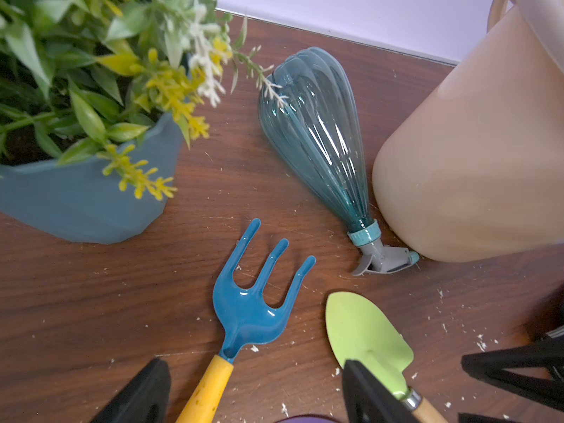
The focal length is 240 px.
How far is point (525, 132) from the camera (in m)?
0.157
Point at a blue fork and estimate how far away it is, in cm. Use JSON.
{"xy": [249, 311], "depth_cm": 20.5}
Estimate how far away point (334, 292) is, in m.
0.242
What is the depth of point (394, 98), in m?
0.401
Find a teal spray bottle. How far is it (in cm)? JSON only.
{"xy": [321, 146], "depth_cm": 22.9}
